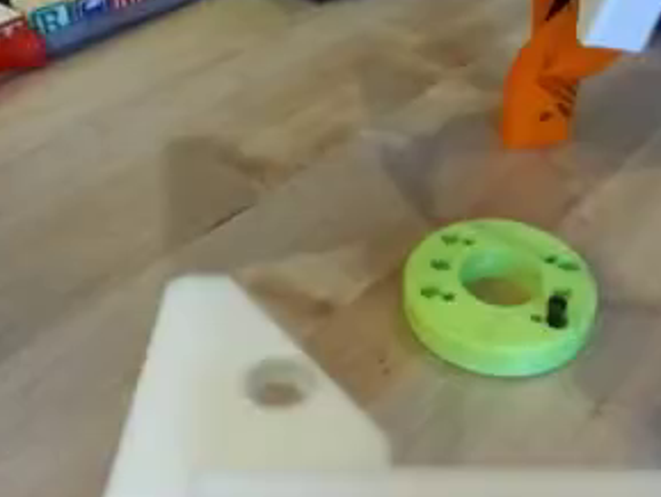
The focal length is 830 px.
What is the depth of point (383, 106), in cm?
54.1
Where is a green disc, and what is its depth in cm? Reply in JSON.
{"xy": [499, 282], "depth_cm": 40.7}
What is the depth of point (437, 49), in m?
0.605
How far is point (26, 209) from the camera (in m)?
0.453
